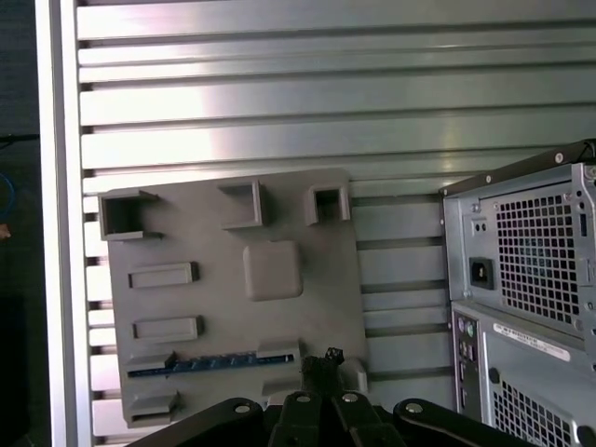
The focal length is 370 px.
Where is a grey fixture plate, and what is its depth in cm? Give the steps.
Position in the image: (206, 221)
Endpoints: (115, 309), (359, 281)
Apparent span = √((359 − 115)² + (309 − 281)²) = 246 px
Real span ≈ 21.6 cm
Depth = focal length × real span / apparent span = 370 × 21.6 / 246 = 32.5 cm
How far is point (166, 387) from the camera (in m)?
0.318
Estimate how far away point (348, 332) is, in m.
0.326
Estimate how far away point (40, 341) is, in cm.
113.8
